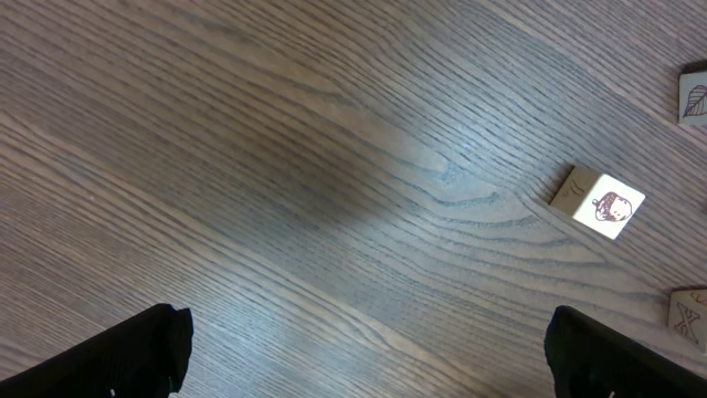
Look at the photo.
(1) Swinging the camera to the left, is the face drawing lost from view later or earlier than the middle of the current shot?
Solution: earlier
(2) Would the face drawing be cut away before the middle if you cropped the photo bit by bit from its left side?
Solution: no
